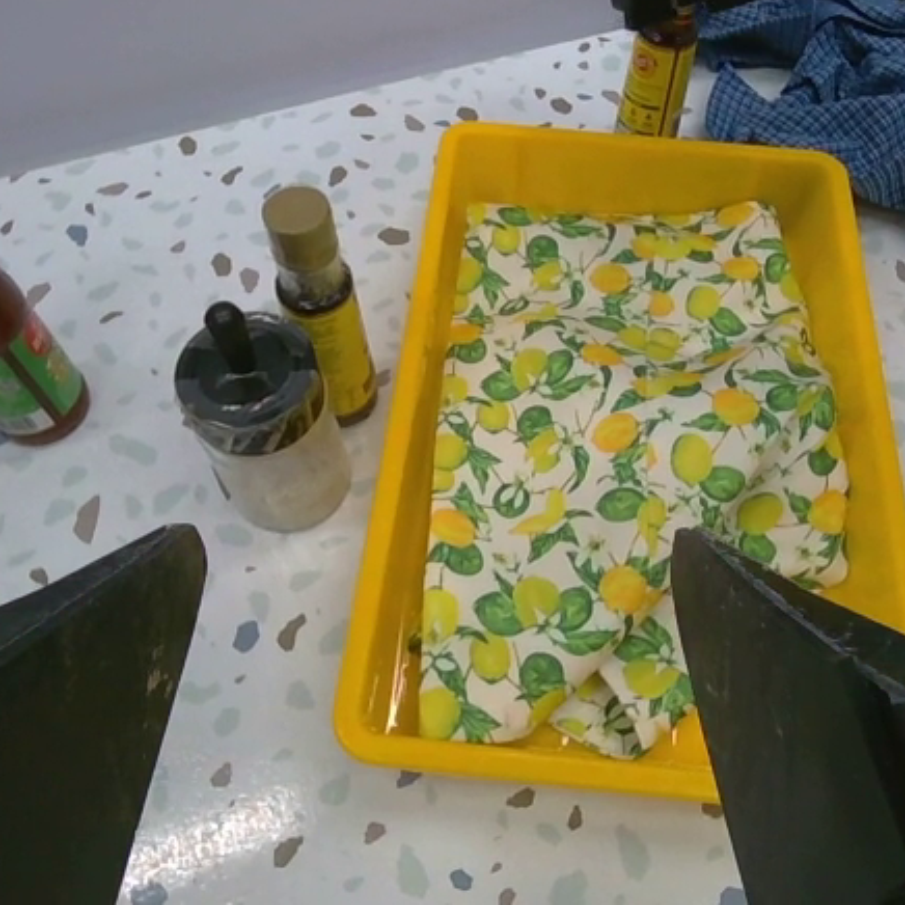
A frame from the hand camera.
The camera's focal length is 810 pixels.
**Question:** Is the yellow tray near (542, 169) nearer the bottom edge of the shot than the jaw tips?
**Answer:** No

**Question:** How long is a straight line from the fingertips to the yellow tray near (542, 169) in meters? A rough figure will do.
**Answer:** Around 0.41 meters

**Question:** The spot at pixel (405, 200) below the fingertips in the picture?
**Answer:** No

